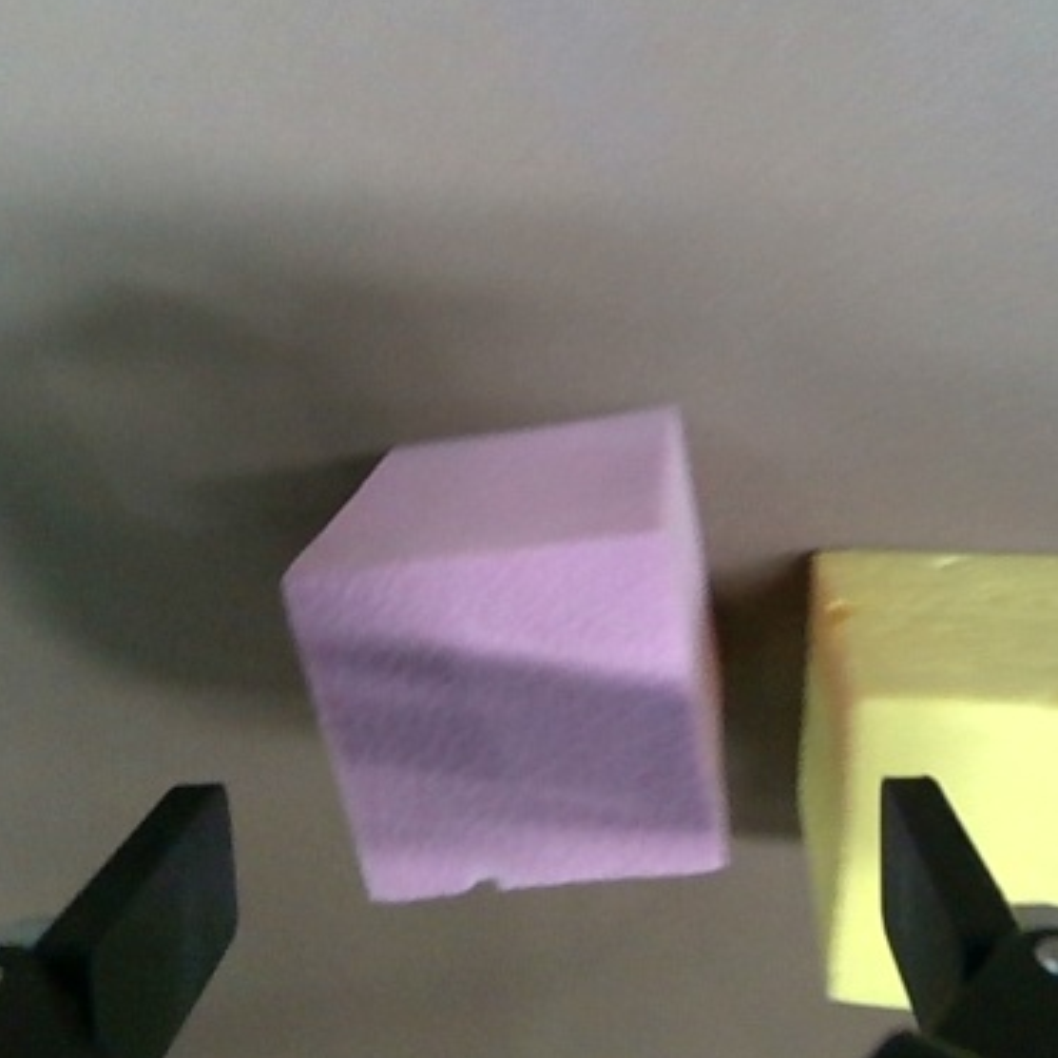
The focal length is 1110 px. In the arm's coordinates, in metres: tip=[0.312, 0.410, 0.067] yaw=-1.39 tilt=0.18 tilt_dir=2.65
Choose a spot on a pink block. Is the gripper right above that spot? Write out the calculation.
Pink block: pixel (517, 660)
Where the gripper would land: (558, 794)
Error right in the image ≈ -0.005 m
Error up in the image ≈ 0.021 m
Image right, in the arm's axes = (cos(yaw), sin(yaw)) = (cos(-1.39), sin(-1.39)) = (0.180, -0.984)
Image up, in the arm's axes = (-sin(yaw), cos(yaw)) = (0.984, 0.180)
Move = error right × image right + error up × image up = -0.005 × (0.180, -0.984) + 0.021 × (0.984, 0.180) = (0.020, 0.009) m
New position = tip + move = (0.312, 0.410) + (0.020, 0.009) = (0.332, 0.419) m
Length of the move = √(0.020² + 0.009²) = 0.022 m
Lined up (within 0.02 m)? 0.022 ≥ 0.02, so no
